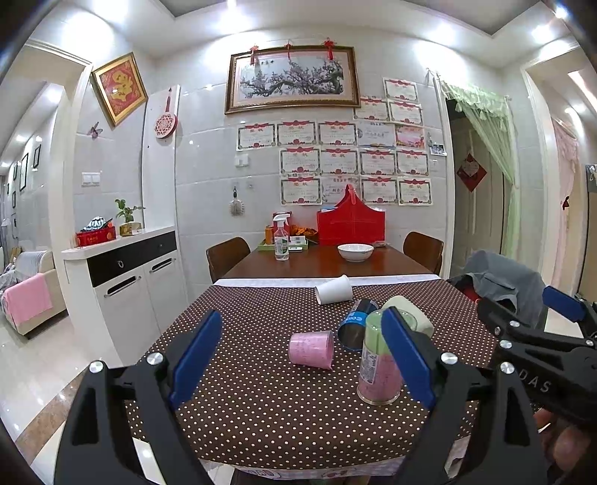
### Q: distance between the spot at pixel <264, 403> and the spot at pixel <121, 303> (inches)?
46.2 in

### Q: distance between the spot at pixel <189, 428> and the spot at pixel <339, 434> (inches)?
8.0 in

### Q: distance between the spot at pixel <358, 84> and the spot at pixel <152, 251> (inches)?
73.9 in

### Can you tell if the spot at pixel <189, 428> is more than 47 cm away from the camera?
Nope

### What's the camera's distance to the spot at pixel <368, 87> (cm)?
134.0 cm

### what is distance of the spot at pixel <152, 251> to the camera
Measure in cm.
131.8 cm

